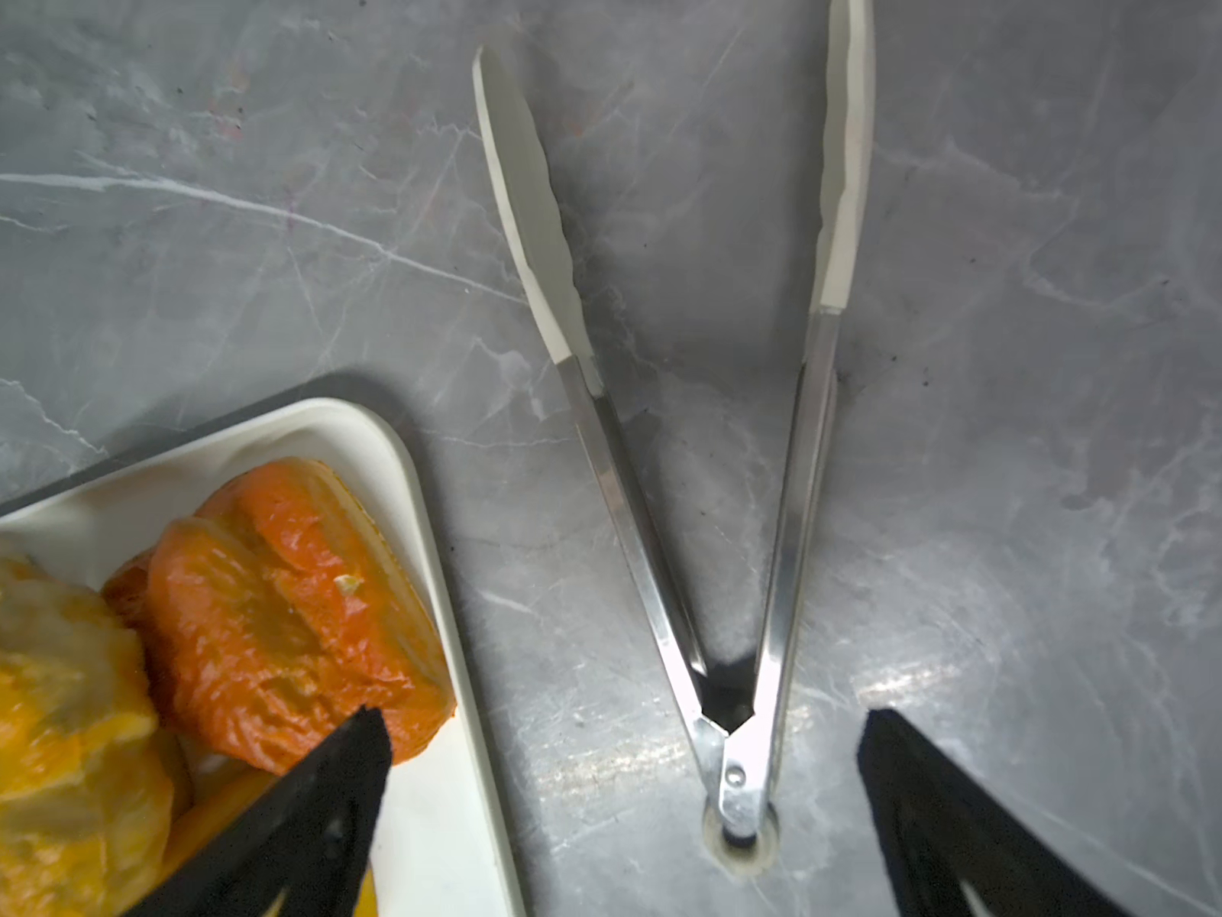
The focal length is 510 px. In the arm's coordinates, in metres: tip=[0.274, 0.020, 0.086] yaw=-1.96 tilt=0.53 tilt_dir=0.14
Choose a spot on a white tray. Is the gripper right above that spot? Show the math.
White tray: at (441, 848)
Where the gripper would land: (672, 624)
Offset right in the image ≈ -0.091 m
Offset up in the image ≈ -0.092 m
Image right, in the arm's axes = (cos(yaw), sin(yaw)) = (cos(-1.96), sin(-1.96)) = (-0.379, -0.925)
Image up, in the arm's axes = (-sin(yaw), cos(yaw)) = (0.925, -0.379)
Move = offset right * image right + offset up * image up = -0.091 * (-0.379, -0.925) + (-0.092) * (0.925, -0.379) = (-0.051, 0.119) m
Goal = tip + move = (0.274, 0.020) + (-0.051, 0.119) = (0.223, 0.139) m
Distance to move = sqrt((-0.051)^2 + 0.119^2) = 0.129 m
Lined up (within 0.02 m)? 0.129 >= 0.02, so no
